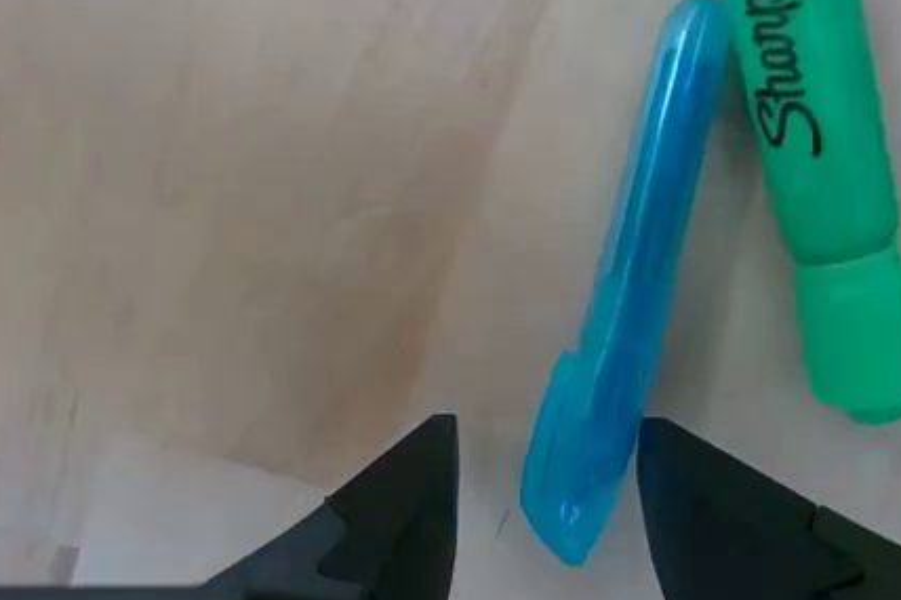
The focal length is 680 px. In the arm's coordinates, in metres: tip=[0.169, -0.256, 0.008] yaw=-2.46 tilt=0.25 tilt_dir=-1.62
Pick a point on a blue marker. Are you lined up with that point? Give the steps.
Blue marker: pixel (615, 380)
Where the gripper would land: (560, 454)
Gap right in the image ≈ 0.008 m
Gap up in the image ≈ 0.013 m
Image right, in the arm's axes = (cos(yaw), sin(yaw)) = (cos(-2.46), sin(-2.46)) = (-0.777, -0.630)
Image up, in the arm's axes = (-sin(yaw), cos(yaw)) = (0.630, -0.777)
Move = gap right * image right + gap up * image up = 0.008 * (-0.777, -0.630) + 0.013 * (0.630, -0.777) = (0.002, -0.015) m
New position = tip + move = (0.169, -0.256) + (0.002, -0.015) = (0.171, -0.271) m
Length of the move = sqrt(0.002^2 + (-0.015)^2) = 0.015 m
Lined up (within 0.02 m)? 0.015 < 0.02, so yes
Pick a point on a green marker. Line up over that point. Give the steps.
Green marker: pixel (826, 182)
Where the gripper would land: (560, 454)
Gap right in the image ≈ 0.036 m
Gap up in the image ≈ 0.043 m
Image right, in the arm's axes = (cos(yaw), sin(yaw)) = (cos(-2.46), sin(-2.46)) = (-0.777, -0.630)
Image up, in the arm's axes = (-sin(yaw), cos(yaw)) = (0.630, -0.777)
Move = gap right * image right + gap up * image up = 0.036 * (-0.777, -0.630) + 0.043 * (0.630, -0.777) = (-0.001, -0.056) m
New position = tip + move = (0.169, -0.256) + (-0.001, -0.056) = (0.168, -0.312) m
Length of the move = sqrt((-0.001)^2 + (-0.056)^2) = 0.056 m
Lined up before the move (within 0.02 m)? 0.056 >= 0.02, so no
